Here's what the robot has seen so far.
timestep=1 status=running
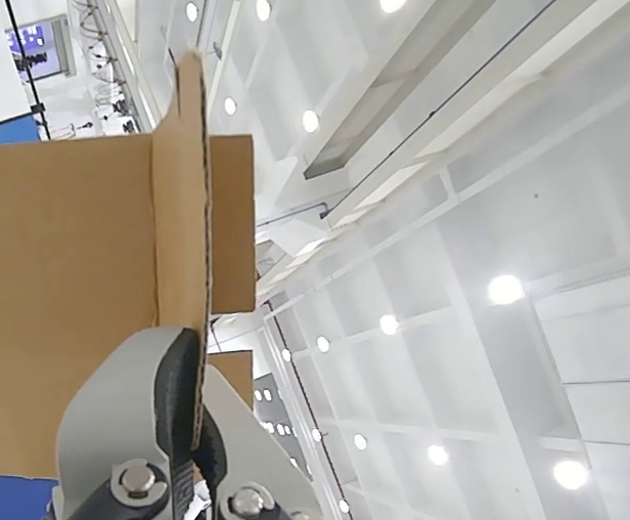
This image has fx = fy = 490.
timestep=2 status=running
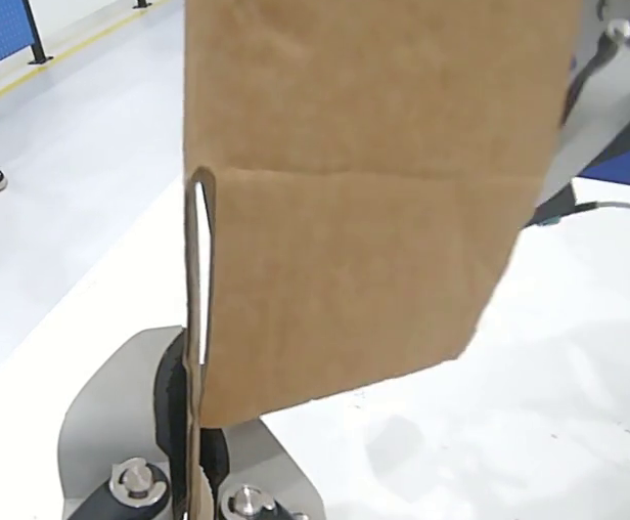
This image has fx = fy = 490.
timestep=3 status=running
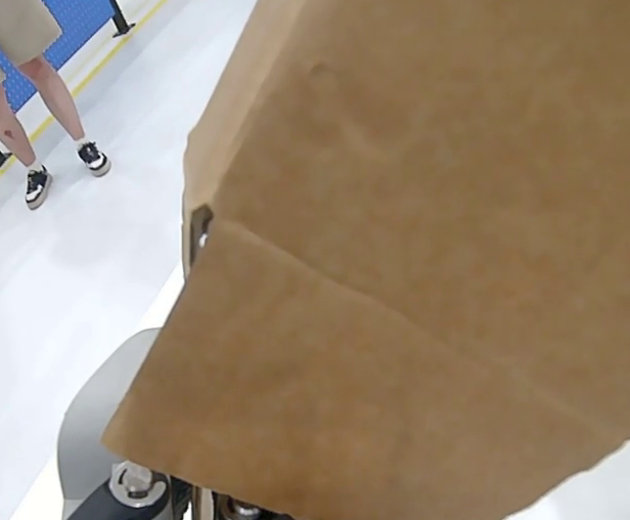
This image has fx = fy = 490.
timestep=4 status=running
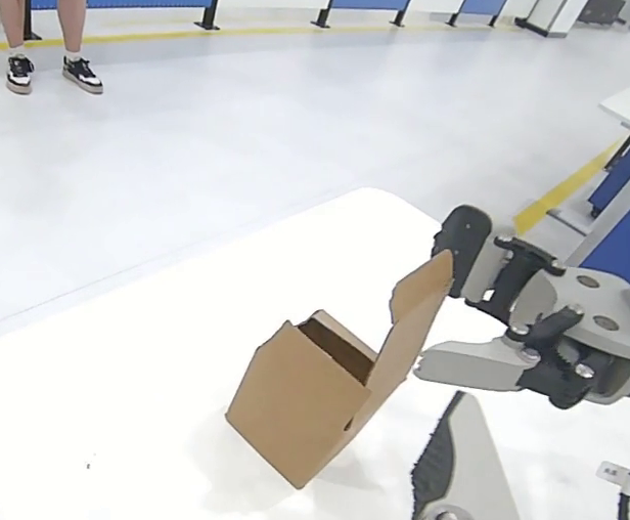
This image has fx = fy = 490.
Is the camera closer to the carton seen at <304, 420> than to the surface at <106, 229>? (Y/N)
Y

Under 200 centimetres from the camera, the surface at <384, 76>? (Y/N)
N

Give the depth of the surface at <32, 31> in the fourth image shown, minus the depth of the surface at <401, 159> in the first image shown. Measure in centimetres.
-173 centimetres

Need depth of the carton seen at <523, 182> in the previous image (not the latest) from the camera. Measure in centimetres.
roughly 7 centimetres

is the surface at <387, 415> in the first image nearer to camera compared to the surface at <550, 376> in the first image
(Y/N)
N

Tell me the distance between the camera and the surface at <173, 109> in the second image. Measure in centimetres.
roughly 269 centimetres

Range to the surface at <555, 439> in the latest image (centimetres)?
roughly 50 centimetres

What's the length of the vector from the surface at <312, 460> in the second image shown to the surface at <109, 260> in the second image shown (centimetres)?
roughly 33 centimetres

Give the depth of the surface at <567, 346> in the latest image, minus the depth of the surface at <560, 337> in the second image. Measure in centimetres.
-20 centimetres

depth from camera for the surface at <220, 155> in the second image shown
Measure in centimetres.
roughly 8 centimetres

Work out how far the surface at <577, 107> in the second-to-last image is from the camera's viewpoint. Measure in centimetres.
roughly 7 centimetres

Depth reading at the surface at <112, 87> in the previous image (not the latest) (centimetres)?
roughly 296 centimetres

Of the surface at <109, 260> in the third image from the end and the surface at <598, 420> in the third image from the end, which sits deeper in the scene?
the surface at <109, 260> in the third image from the end

